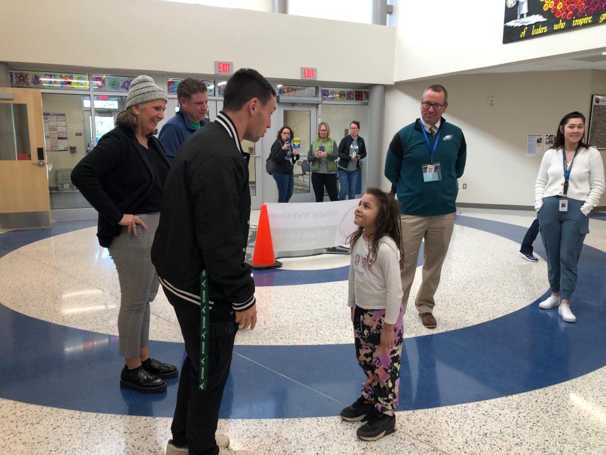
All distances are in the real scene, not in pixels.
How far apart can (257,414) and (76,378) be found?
1209 millimetres

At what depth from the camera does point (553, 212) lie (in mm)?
3842

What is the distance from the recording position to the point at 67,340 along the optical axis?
3.29m

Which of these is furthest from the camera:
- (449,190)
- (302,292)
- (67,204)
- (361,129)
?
(361,129)

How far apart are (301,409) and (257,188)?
25.8ft

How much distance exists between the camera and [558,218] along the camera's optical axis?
385 centimetres

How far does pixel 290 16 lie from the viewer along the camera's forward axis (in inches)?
362

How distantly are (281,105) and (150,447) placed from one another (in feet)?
28.5

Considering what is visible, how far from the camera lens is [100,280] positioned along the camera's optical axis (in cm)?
474

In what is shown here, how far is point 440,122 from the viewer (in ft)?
11.2

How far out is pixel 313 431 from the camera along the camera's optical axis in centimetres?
225

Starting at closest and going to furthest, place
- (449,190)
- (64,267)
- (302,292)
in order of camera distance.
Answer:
(449,190) → (302,292) → (64,267)

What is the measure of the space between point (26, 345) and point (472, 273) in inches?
172

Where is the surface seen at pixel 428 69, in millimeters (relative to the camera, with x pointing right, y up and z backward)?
(2579, 3238, -9133)

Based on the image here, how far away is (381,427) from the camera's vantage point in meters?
2.20

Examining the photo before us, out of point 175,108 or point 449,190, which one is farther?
point 175,108

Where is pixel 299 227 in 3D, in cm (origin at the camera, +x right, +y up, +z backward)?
(-4, 0, -545)

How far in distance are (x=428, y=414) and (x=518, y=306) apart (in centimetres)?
213

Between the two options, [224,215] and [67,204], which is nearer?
[224,215]

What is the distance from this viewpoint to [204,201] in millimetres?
1520

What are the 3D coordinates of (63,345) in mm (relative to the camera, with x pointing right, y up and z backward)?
(-1722, -851, -3207)

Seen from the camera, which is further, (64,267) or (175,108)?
(175,108)

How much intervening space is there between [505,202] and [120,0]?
28.3ft
